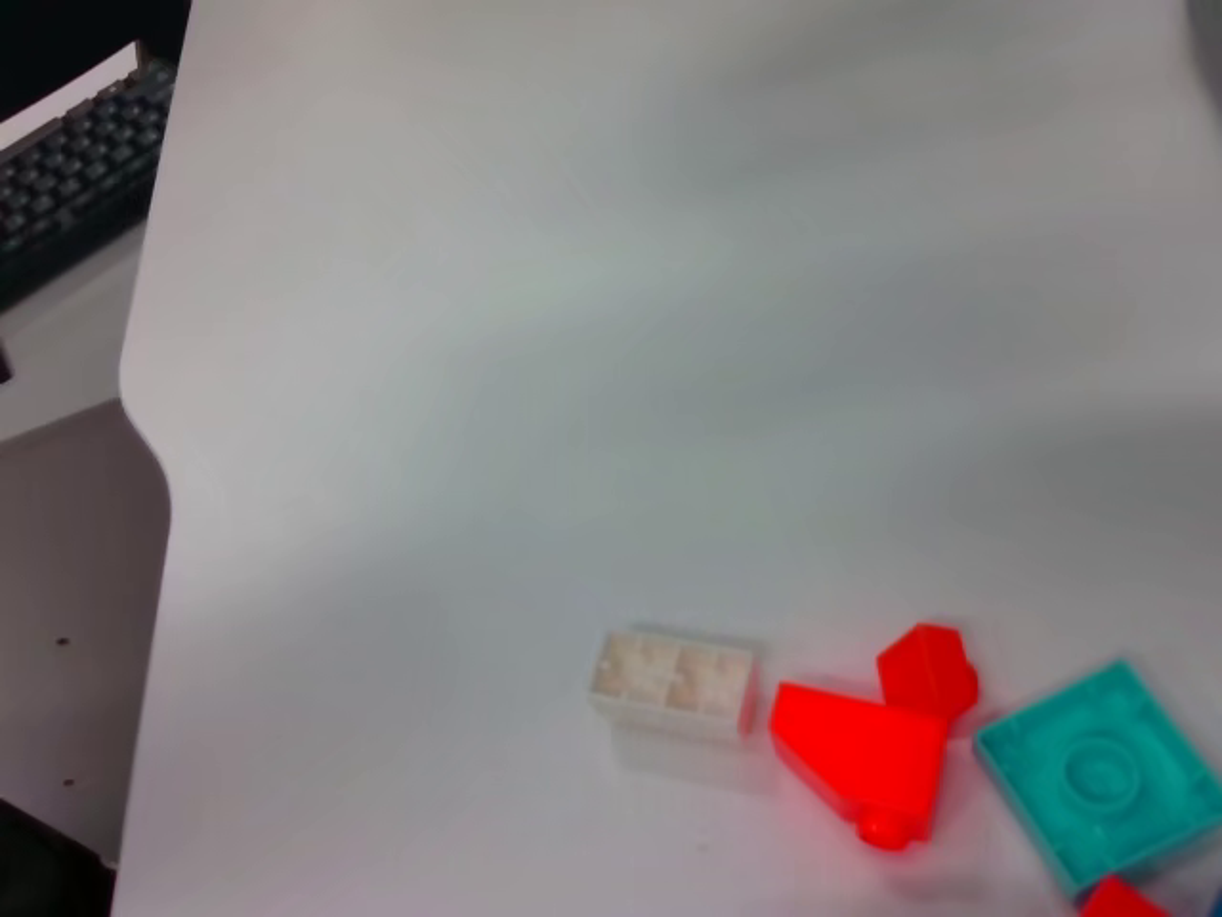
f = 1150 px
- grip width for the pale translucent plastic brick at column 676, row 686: 0.02 m
